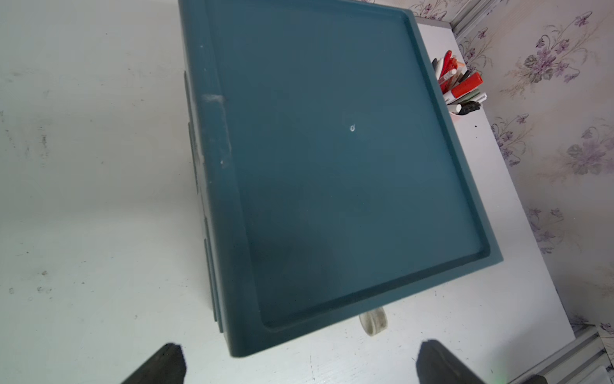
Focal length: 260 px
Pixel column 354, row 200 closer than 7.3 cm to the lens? No
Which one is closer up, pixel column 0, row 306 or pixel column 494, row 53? Pixel column 0, row 306
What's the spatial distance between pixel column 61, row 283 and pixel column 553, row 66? Approximately 94.0 cm
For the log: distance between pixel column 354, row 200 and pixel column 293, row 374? Approximately 26.2 cm
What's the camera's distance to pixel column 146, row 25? Approximately 39.4 cm
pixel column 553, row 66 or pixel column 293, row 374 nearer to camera Pixel column 293, row 374
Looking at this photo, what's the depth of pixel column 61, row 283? Approximately 26.7 cm
